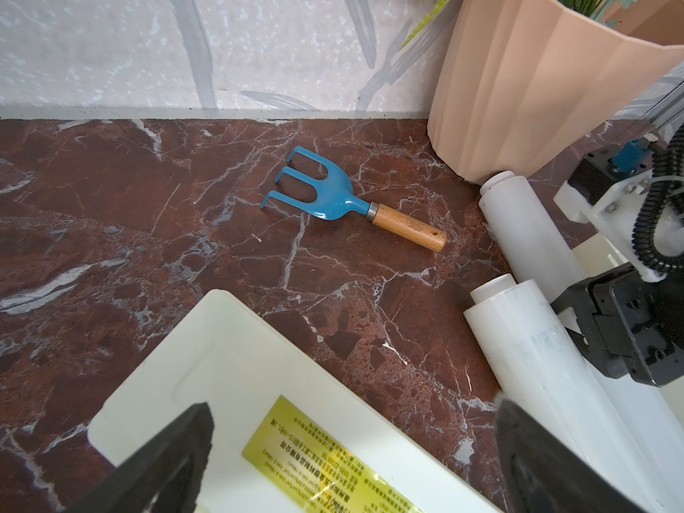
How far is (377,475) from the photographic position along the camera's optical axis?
0.145 meters

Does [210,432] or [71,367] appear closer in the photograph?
[210,432]

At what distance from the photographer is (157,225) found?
279 mm

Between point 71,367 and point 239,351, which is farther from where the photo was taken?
point 71,367

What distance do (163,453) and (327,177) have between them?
29.0 cm

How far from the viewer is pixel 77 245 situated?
260 mm

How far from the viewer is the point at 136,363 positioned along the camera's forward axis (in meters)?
0.229

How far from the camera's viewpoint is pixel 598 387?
0.211 m

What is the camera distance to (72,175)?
0.287 m

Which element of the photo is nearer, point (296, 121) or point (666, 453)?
point (666, 453)

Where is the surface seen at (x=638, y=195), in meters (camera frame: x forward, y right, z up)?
(0.187, 0.201, 0.039)

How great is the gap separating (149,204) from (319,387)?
0.247 metres

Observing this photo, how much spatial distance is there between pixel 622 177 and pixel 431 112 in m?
0.223

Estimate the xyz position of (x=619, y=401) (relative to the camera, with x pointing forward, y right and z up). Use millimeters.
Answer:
(230, 230, -112)

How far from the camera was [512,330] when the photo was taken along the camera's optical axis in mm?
221

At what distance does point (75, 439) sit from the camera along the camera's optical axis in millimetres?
204

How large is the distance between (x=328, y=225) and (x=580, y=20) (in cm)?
24.8

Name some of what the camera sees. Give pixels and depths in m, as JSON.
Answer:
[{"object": "blue garden fork", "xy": [341, 202], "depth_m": 0.299}, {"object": "peach flower pot", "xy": [542, 89], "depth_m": 0.241}]
